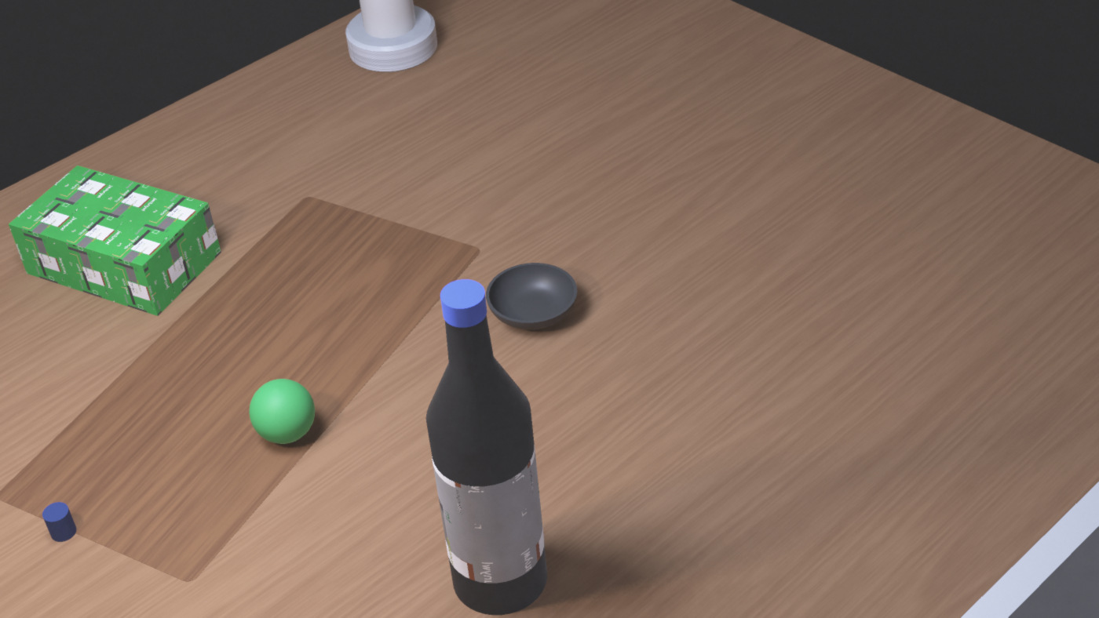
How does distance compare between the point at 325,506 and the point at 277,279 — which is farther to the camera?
the point at 277,279

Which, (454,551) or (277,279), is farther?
(277,279)

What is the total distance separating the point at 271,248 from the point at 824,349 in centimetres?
56.6

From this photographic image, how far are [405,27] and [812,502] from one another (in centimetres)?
80.9

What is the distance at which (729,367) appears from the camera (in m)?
1.411

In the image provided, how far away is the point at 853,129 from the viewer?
5.487ft

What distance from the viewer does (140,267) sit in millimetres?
1474

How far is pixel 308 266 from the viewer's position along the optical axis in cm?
155.6

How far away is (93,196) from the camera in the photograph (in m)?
1.557

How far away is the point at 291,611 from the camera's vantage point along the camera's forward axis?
4.050 feet

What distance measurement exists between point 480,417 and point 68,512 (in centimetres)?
41.9

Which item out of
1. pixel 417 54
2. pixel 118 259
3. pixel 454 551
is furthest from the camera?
pixel 417 54

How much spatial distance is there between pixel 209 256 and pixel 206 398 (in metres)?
0.198

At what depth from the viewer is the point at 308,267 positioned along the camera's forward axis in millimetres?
1555

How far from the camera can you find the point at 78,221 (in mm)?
1527

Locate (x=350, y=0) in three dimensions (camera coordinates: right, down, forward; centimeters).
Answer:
(-43.4, -67.4, 339.7)

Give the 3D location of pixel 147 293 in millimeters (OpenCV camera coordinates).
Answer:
(-386, -15, 1496)
